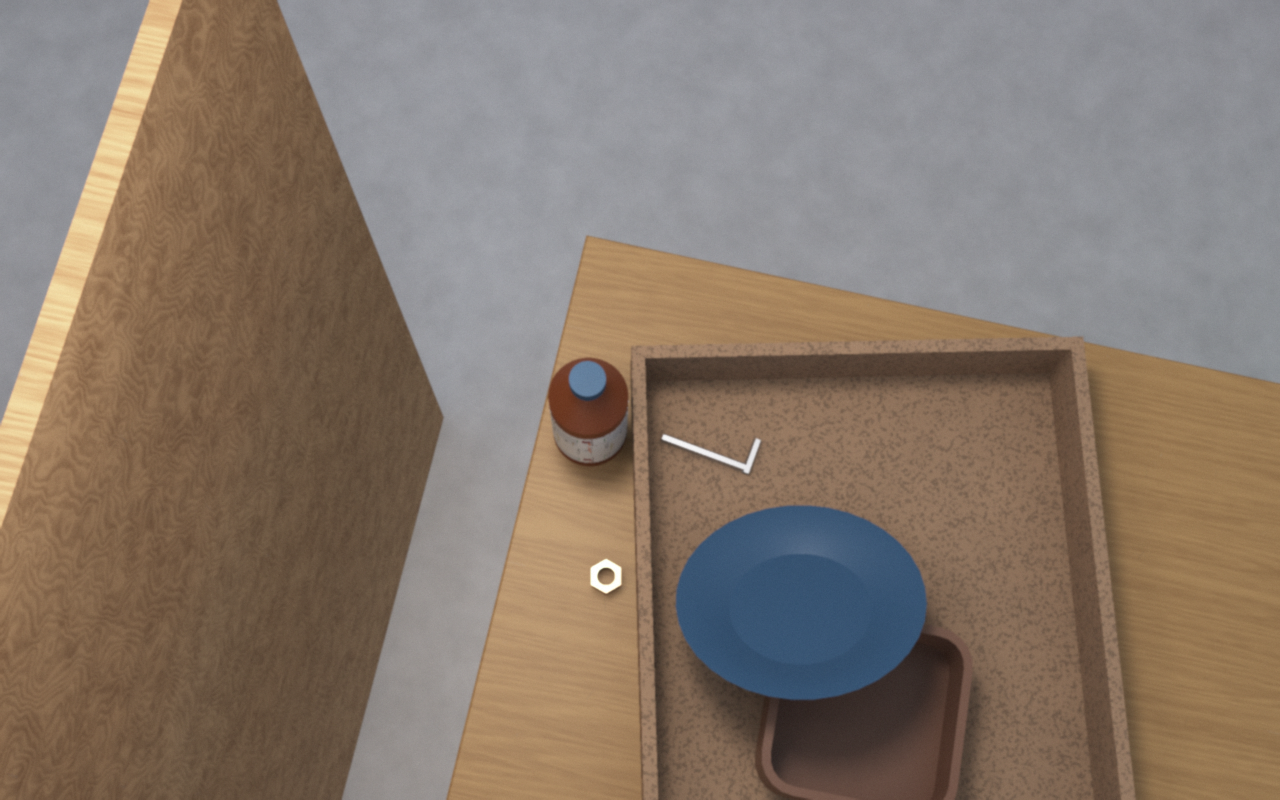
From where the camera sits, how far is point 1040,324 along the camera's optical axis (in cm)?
237.0

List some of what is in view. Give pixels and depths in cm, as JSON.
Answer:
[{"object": "plate", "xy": [801, 602], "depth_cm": 128.4}, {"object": "nut", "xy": [609, 567], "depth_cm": 134.3}]

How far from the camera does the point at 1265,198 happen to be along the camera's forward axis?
2436 millimetres

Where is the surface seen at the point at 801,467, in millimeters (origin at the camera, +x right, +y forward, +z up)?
(147, 1381, -61)

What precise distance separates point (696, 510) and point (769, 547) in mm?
80

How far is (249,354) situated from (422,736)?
3.421 feet

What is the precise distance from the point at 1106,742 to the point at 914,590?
20.5 centimetres

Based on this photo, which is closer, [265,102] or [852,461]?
[265,102]

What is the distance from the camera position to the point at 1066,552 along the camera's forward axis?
1.364m

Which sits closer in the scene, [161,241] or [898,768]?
[161,241]

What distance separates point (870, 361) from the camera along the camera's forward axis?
1360 millimetres

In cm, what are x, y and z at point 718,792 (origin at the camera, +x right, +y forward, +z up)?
(6.7, 130.2, -33.6)

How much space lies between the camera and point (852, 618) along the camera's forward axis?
126.7cm

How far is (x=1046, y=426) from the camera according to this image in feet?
4.581

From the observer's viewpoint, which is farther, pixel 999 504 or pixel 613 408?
pixel 999 504

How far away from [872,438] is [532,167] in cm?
117.8

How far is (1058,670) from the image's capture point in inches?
52.58

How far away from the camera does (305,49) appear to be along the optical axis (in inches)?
97.49
